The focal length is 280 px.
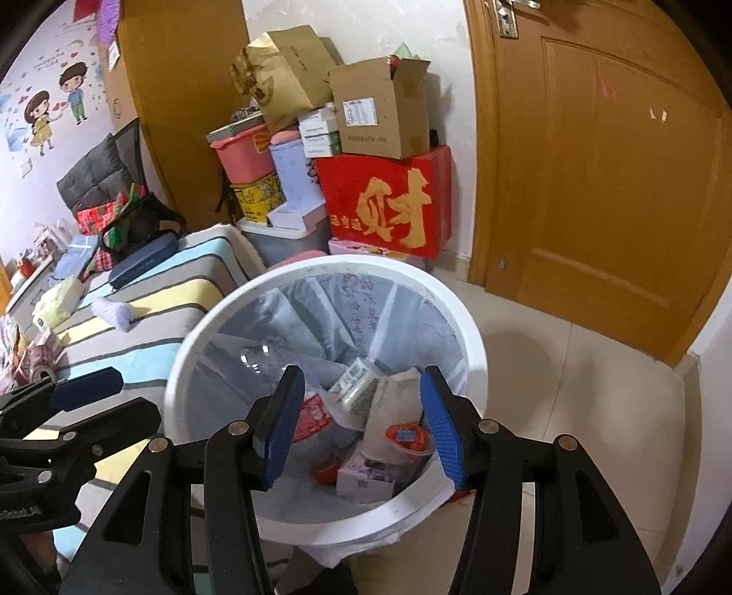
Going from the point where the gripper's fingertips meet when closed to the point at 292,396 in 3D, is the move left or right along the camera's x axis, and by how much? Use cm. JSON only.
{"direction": "left", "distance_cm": 2.5}

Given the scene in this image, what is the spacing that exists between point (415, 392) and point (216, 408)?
0.175 meters

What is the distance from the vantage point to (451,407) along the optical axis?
0.276ft

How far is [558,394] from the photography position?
0.583m

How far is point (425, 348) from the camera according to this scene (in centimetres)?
23.8

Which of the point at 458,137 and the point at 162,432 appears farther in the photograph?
the point at 458,137

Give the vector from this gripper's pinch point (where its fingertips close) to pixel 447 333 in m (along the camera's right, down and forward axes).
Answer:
(0.064, -0.014, 0.071)

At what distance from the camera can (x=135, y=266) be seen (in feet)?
1.116

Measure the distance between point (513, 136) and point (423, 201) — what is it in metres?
0.307

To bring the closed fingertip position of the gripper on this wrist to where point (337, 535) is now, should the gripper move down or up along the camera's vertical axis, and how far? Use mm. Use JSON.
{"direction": "down", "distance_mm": 73}

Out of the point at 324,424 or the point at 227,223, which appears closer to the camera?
the point at 324,424

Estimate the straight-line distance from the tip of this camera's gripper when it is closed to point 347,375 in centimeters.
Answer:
15.2

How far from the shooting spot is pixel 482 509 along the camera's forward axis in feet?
0.148

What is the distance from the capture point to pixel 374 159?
2.244ft

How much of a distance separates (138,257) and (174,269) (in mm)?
103

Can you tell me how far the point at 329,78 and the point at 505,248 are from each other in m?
0.723

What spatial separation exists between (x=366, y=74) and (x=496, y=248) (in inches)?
23.94

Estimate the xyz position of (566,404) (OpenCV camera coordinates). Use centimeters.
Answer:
(54.4, 26.8, 55.4)

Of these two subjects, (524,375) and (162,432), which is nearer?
(162,432)

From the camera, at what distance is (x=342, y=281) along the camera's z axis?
0.272 m

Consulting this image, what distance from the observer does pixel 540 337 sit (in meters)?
0.724

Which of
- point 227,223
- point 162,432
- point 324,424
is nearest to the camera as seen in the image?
point 162,432

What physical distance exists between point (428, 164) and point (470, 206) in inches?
9.27

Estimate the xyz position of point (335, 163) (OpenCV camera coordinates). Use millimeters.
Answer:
(-72, -413, 764)

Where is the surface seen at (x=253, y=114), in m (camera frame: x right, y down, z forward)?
(-0.393, -0.698, 0.817)

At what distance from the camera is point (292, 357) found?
1.002ft

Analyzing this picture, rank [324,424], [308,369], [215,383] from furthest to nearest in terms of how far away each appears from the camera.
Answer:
1. [308,369]
2. [324,424]
3. [215,383]
